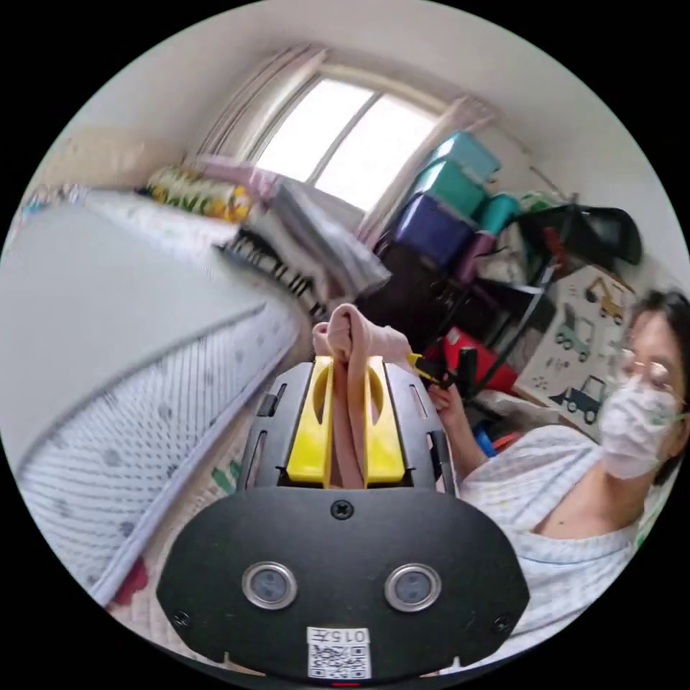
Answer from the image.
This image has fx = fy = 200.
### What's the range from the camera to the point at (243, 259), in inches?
Its depth is about 20.9 in.

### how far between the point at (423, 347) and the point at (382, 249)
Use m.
Approximately 0.720 m.

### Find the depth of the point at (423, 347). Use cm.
The depth is 136.8 cm.

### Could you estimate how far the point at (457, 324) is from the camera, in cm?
Roughly 128.9 cm.

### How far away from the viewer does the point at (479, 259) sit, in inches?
The depth is 40.0 in.

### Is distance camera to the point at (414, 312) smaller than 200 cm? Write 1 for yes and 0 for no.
1

